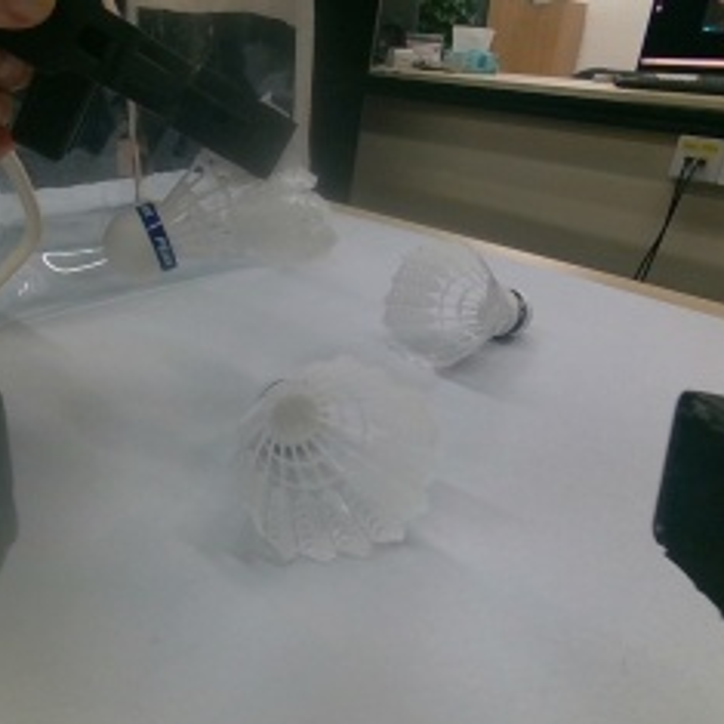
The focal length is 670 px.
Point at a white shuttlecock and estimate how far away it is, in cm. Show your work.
Pixel: (448, 306)
Edge pixels: (404, 262), (484, 343)
Size in pixels = sqrt((484 - 404)**2 + (343 - 262)**2) = 114 px
Actual size ~ 5.7 cm
Depth = focal length * actual size / size in pixels = 670 * 5.7 / 114 = 33.5 cm
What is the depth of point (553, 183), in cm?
149.8
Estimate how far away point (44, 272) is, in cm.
41.4
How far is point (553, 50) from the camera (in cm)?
182.0
